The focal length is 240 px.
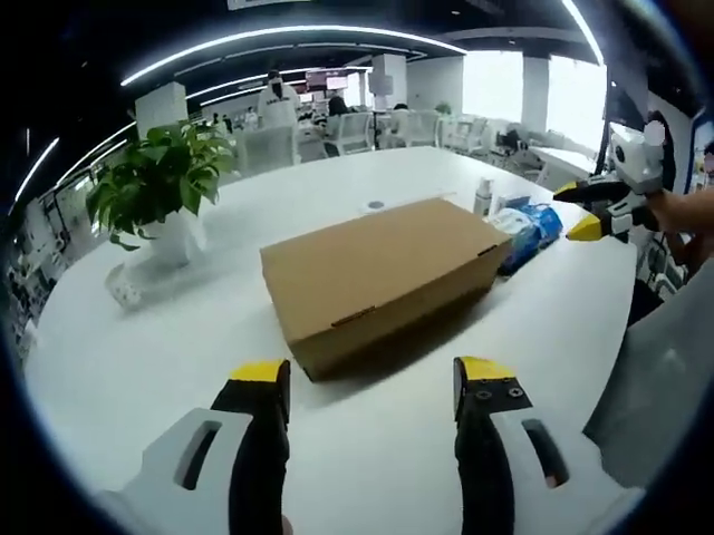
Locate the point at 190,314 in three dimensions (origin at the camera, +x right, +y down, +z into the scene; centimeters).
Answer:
(-29.3, 9.3, 30.3)

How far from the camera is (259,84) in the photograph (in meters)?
4.45

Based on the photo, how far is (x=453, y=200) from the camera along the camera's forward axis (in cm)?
59.0

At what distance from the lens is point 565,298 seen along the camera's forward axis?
293 mm

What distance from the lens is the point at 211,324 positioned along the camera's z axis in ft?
0.95

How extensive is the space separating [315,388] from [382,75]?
4170 millimetres

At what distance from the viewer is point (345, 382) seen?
0.23 m

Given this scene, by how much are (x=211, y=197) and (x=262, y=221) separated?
6.17 inches

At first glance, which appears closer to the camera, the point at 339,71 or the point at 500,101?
the point at 339,71

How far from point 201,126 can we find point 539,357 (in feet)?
2.41

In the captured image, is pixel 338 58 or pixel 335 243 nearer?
pixel 335 243

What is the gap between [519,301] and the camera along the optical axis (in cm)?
30.2

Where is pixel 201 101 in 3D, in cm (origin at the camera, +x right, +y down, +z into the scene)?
(-433.1, -409.2, 397.1)

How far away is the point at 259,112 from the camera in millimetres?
2094

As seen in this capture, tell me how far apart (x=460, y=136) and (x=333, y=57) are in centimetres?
455.8

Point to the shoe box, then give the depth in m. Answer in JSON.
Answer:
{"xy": [379, 279], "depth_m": 0.226}

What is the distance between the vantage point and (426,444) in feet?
0.56

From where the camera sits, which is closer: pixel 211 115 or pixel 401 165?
pixel 401 165

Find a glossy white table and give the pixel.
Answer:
(134, 368)
